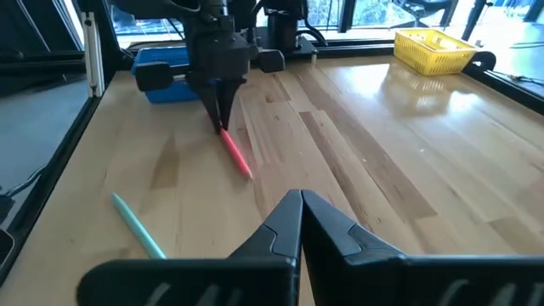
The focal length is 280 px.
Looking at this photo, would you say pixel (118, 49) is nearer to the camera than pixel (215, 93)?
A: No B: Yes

A

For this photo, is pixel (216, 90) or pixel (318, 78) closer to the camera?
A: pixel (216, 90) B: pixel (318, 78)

A

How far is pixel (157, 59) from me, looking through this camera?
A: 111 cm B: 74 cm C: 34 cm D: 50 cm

D

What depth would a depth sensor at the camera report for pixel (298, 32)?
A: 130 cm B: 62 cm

B

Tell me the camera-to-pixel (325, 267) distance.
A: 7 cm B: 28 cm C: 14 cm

A

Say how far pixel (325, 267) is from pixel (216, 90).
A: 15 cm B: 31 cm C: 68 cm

B

